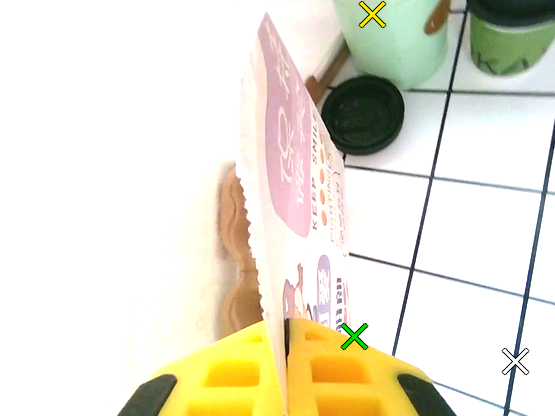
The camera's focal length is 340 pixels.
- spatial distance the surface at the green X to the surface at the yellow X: 31.0 cm
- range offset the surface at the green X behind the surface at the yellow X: 7.4 cm
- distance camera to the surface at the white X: 30.4 cm
